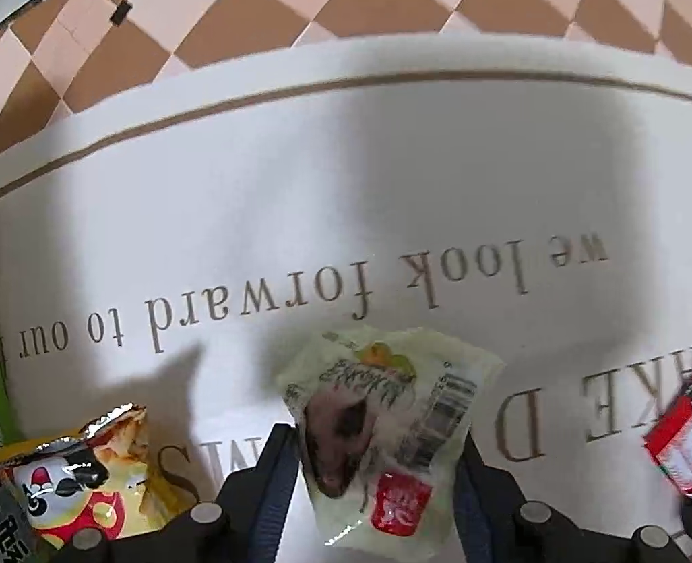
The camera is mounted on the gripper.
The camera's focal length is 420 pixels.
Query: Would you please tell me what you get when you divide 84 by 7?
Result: Dividing 84 by 7 gives 12.
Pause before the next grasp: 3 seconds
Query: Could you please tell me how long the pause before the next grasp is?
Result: 3 seconds
Query: How far off is the point near (431,151) from whoever took this picture? Reply in plain English.
Result: 14.7 cm from the camera.
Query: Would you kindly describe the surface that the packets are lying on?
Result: A white surface with printed brown lettering
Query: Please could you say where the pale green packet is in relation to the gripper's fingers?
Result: The pale green packet is between the two dark gripper fingers.
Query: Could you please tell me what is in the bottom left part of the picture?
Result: A yellow packet with a cartoon panda
